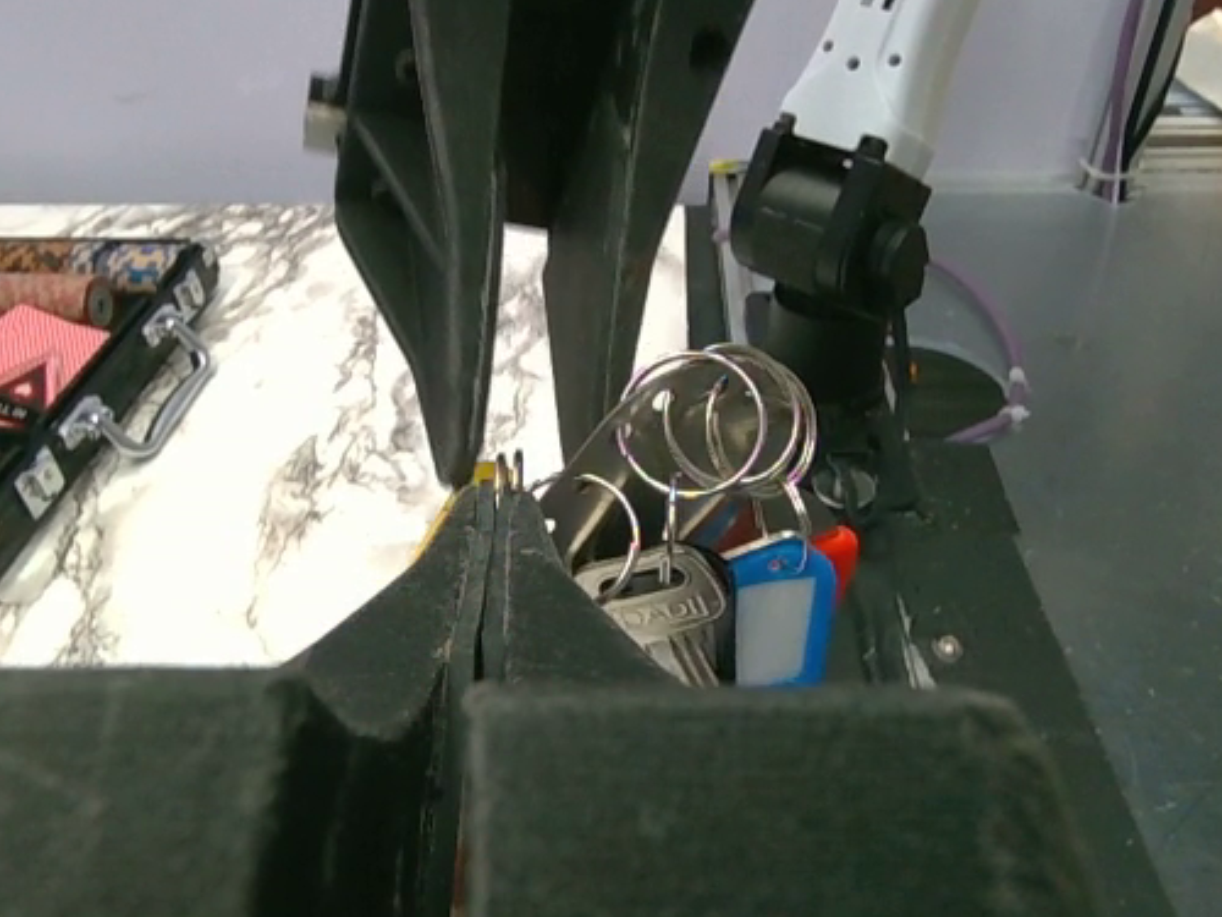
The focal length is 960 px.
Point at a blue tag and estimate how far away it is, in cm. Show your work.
Location: (783, 624)
Edges: (733, 616), (835, 607)
Apparent span = √((835 − 733)² + (616 − 607)²) = 102 px
Real span ≈ 1.9 cm
Distance from the camera = focal length × real span ÷ apparent span = 960 × 1.9 ÷ 102 = 17.9 cm
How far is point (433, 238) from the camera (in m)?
0.175
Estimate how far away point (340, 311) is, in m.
0.643
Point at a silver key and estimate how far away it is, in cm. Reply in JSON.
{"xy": [661, 605], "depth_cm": 15.8}
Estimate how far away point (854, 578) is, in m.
0.433
